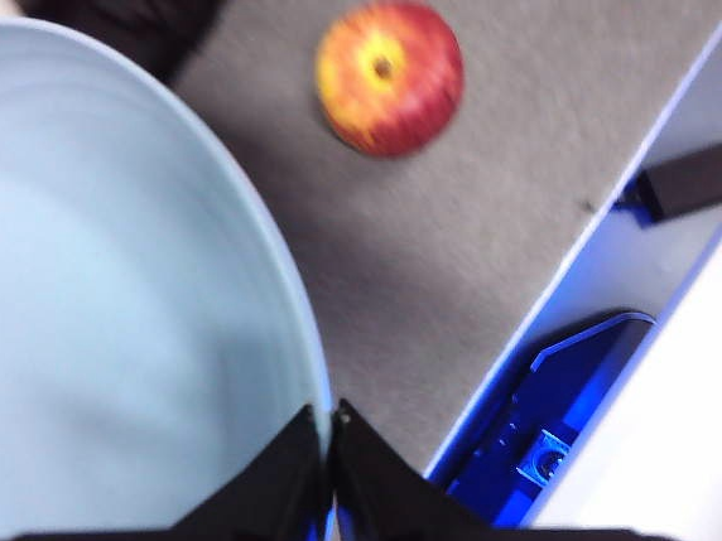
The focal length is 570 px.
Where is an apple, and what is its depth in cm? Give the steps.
Location: (389, 68)
Opposite edges: (316, 78), (462, 78)
Apparent size = 462 - 316 = 146 px
True size: about 6.7 cm
Depth = focal length * true size / apparent size = 570 * 6.7 / 146 = 26.2 cm
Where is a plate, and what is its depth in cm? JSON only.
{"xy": [118, 333], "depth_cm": 18.7}
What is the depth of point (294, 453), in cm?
10.2
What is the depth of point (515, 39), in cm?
31.1
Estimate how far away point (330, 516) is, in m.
0.128
